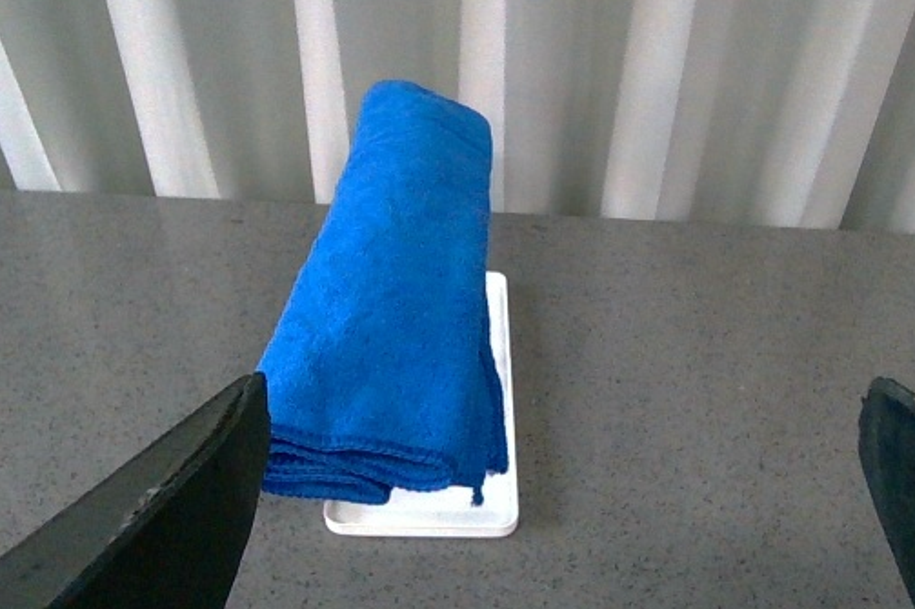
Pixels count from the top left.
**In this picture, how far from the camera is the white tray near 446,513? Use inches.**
16.0 inches

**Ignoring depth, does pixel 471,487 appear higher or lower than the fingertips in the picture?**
lower

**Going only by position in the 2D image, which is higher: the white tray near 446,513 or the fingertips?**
the fingertips

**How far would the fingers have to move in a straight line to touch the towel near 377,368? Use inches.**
8.8 inches

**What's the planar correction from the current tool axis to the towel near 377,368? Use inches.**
2.3 inches to the left / 5.2 inches down

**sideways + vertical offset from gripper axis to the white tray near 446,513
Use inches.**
1.3 inches to the left / 10.3 inches down

